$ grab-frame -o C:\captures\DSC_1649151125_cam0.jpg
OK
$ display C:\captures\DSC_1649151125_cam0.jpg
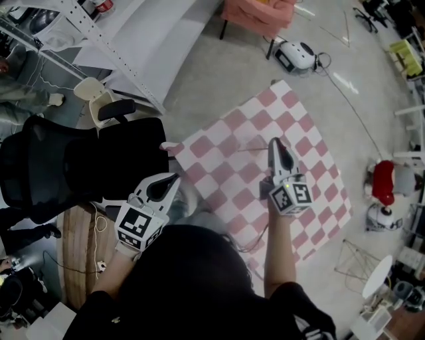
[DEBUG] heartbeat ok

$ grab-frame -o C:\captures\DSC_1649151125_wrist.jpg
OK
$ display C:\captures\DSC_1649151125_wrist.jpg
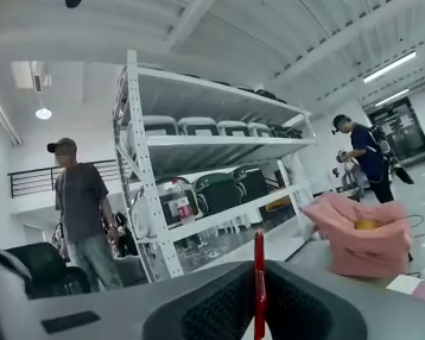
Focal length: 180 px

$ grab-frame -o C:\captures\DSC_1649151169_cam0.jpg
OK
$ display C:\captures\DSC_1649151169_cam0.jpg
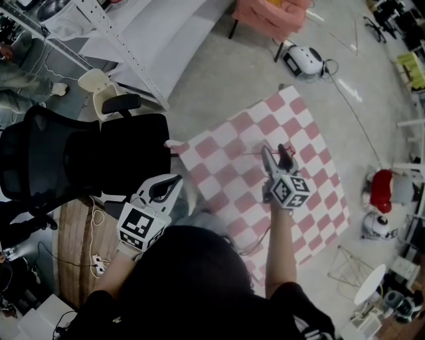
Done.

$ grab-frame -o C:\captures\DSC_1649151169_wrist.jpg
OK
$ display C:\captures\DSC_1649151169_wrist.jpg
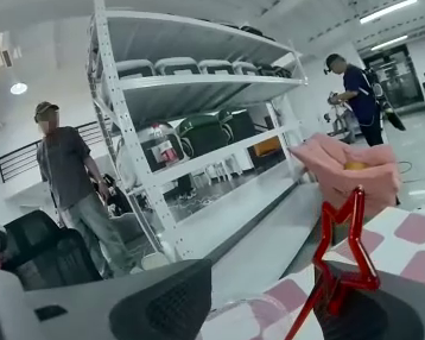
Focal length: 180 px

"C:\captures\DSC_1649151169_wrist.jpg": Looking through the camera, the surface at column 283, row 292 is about 0.26 m away.
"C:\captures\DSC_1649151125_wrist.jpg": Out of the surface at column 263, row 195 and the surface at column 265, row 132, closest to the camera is the surface at column 263, row 195.
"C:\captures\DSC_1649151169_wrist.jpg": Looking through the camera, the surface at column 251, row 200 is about 1.19 m away.
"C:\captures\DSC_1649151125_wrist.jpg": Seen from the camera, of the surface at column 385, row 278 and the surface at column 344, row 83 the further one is the surface at column 344, row 83.
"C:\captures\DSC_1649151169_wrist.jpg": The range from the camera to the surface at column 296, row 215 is 1.57 m.
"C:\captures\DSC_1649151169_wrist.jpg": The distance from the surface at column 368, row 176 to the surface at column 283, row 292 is 0.98 m.
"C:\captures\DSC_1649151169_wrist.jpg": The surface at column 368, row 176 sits 0.80 m from the camera.
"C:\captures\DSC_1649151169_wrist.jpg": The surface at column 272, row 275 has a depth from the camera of 1.02 m.
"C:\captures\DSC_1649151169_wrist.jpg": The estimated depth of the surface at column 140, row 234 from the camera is 2.98 m.
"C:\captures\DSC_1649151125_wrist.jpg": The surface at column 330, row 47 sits 2.04 m from the camera.
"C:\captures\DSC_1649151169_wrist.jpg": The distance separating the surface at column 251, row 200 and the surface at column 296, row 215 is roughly 0.69 m.
